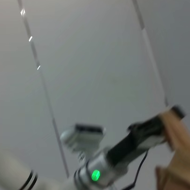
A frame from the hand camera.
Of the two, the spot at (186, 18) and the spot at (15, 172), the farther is the spot at (186, 18).
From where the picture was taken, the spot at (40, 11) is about 37.3 inches away.
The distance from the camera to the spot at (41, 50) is 36.7 inches.
